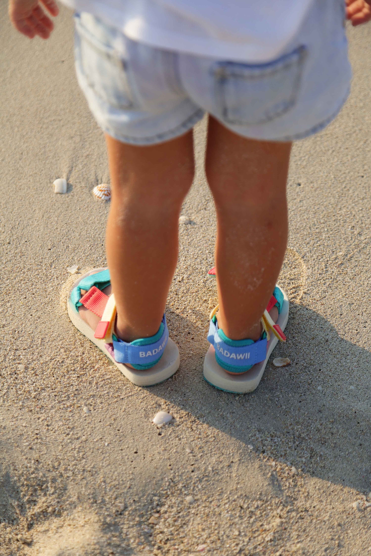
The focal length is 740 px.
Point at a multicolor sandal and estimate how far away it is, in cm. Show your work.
Position in the image: (120, 352)
Opposite edges: (73, 284), (166, 378)
Size in pixels = √((166 - 73)² + (378 - 284)²) = 132 px
True size ≈ 15.0 cm
Depth = focal length × true size / size in pixels = 740 × 15.0 / 132 = 84.1 cm
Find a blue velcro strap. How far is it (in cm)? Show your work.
Position in the image: (237, 352)
Opposite edges: (207, 339), (264, 359)
Size in pixels = √((264 - 207)² + (359 - 339)²) = 60 px
True size ≈ 6.6 cm
Depth = focal length × true size / size in pixels = 740 × 6.6 / 60 = 81.4 cm
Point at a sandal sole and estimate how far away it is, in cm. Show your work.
Position in the image: (127, 371)
Opposite edges: (66, 303), (167, 378)
Size in pixels = √((167 - 66)² + (378 - 303)²) = 126 px
True size ≈ 14.3 cm
Depth = focal length × true size / size in pixels = 740 × 14.3 / 126 = 84.0 cm
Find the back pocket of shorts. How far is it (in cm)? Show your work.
Position in the image: (102, 63)
Opposite edges: (84, 14), (122, 108)
Size in pixels = √((122 - 84)² + (108 - 14)²) = 101 px
True size ≈ 8.4 cm
Depth = focal length × true size / size in pixels = 740 × 8.4 / 101 = 61.5 cm
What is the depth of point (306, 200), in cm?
107.3
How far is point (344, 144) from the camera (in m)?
1.164
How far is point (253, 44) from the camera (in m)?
0.561
